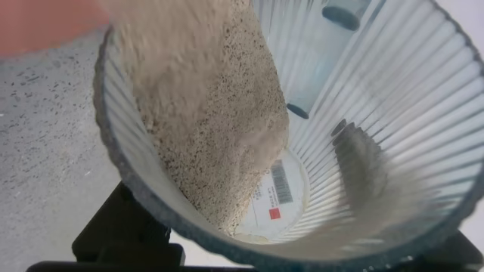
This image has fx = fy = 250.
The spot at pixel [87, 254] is 12 cm above the countertop.
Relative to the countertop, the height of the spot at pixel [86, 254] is 12 cm.
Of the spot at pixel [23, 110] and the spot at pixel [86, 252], the spot at pixel [86, 252] is higher.
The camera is 13 cm above the countertop.
